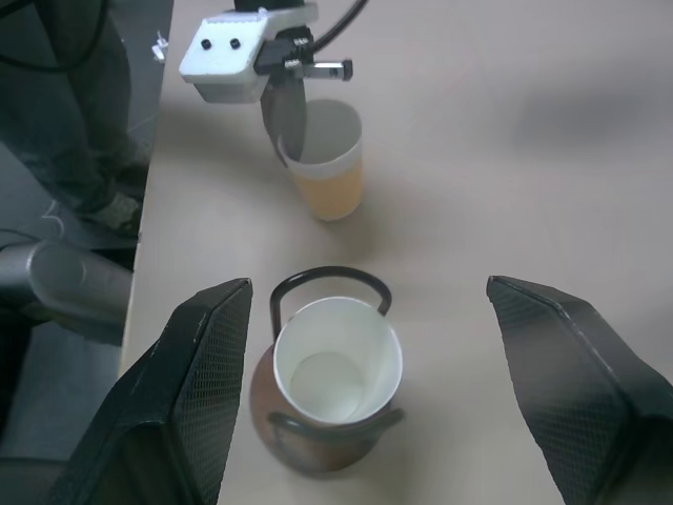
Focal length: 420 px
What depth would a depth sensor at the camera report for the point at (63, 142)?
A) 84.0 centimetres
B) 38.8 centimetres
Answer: A
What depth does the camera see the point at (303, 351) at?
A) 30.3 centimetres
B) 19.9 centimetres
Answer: A
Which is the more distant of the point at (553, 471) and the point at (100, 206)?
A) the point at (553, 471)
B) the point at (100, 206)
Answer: B
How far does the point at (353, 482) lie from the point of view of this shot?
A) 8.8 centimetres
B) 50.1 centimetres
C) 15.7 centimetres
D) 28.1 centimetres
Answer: D
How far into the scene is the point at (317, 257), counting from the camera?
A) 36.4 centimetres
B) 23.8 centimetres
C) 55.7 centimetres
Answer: A
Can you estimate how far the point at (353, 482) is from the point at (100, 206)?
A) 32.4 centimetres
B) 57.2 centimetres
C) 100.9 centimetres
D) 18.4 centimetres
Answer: C
